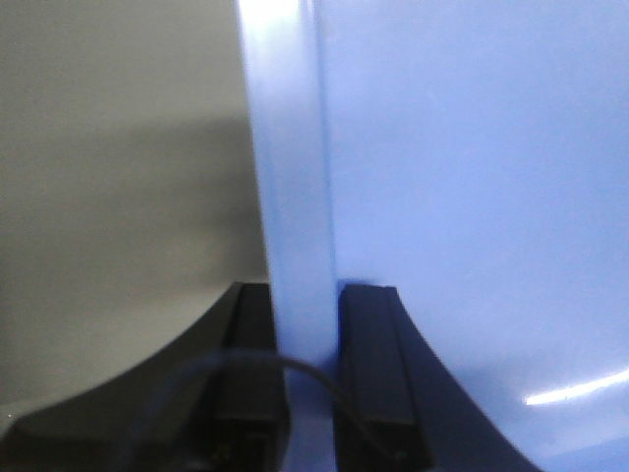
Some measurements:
Between pixel <546, 87> and pixel <306, 405>, the greater distance from the camera belongs to pixel <546, 87>.
Pixel <550, 363> and pixel <546, 87> sit about 8.4 cm from each other.
Seen from the camera, pixel <550, 363> lies at a depth of 15.3 cm.
In this image, the depth of pixel <575, 315> is roughly 15.0 cm.
Seen from the camera, of pixel <328, 374> and pixel <176, 384> the further one is pixel <328, 374>.
As the crow flies, pixel <306, 405> to pixel <176, 384> is 3.2 cm.
By my estimate, pixel <44, 453> is 5.5 cm from the camera.
